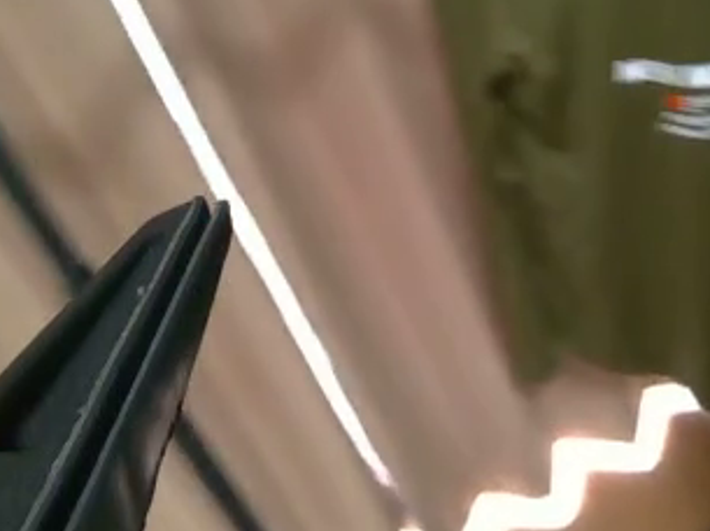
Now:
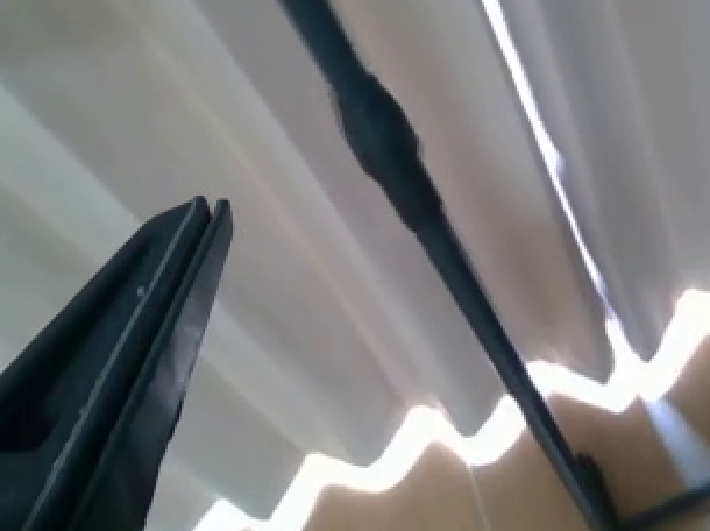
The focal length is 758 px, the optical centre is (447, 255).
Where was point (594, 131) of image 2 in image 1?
[345, 333]
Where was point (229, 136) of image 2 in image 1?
[18, 339]
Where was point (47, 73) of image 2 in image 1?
out of view
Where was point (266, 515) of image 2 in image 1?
out of view
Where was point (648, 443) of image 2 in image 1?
out of view
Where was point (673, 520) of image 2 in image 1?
out of view
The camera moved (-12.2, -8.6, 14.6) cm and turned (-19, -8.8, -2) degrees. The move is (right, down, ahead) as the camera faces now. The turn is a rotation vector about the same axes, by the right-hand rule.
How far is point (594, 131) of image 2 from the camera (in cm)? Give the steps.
Same point in image 1: (345, 333)
Lens distortion: small
Corrected for the turn = (345, 333) rotated by (19, 8.8, 2) degrees = (464, 77)
Disparity in x = 464 - 594 = -130 px
Pixels from centre = 464 - 447 = 17 px
Depth = (focal length * move right - pixels from centre * move ahead) / disparity = (758 * (-12.2) - 17 * 14.6) / (-130) = (-9247.6 - 248.2) / (-130) = -9495.8 / (-130) = 73.0 cm
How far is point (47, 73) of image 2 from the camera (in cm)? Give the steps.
Same point in image 1: out of view, so can't triangulate
Depth ≈ 57.5 cm
